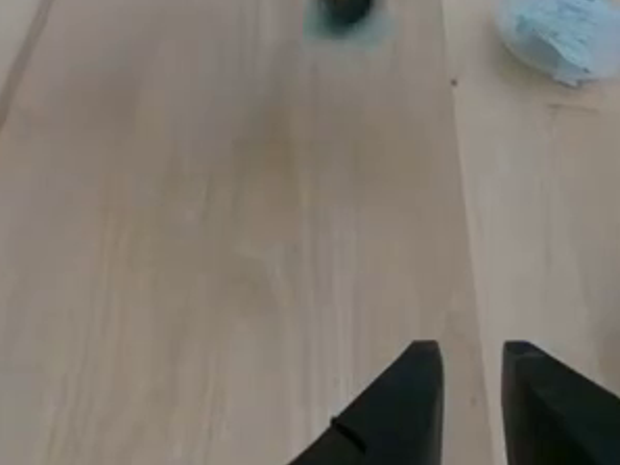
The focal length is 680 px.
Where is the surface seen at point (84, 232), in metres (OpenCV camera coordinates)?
(-0.080, 0.000, 0.258)

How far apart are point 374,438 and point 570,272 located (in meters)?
0.219

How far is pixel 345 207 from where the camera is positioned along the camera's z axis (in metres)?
0.275

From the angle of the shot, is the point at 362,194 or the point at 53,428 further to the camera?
the point at 362,194

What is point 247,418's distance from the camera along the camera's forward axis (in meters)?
0.222

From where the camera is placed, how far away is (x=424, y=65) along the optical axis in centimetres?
32.9

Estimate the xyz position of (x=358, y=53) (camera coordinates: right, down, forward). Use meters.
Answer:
(0.024, -0.086, 0.329)

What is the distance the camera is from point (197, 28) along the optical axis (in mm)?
327

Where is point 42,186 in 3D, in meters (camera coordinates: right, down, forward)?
(-0.098, -0.017, 0.267)

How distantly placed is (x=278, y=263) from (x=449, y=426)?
0.086m

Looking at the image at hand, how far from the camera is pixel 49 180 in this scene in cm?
27.0

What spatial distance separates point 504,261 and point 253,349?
0.345ft

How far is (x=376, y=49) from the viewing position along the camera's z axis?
0.332 m

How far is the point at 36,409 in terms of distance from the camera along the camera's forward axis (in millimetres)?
219

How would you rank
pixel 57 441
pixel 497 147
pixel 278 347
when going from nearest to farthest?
pixel 57 441, pixel 278 347, pixel 497 147

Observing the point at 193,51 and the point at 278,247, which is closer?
the point at 278,247

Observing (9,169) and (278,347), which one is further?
(9,169)

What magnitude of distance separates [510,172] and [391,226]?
0.065 meters

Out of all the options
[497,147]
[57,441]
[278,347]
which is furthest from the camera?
[497,147]

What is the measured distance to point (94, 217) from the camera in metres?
0.261

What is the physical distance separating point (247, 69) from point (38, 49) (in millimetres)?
88

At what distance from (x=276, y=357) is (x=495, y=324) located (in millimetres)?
83

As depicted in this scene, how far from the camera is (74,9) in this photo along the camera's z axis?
32.6cm
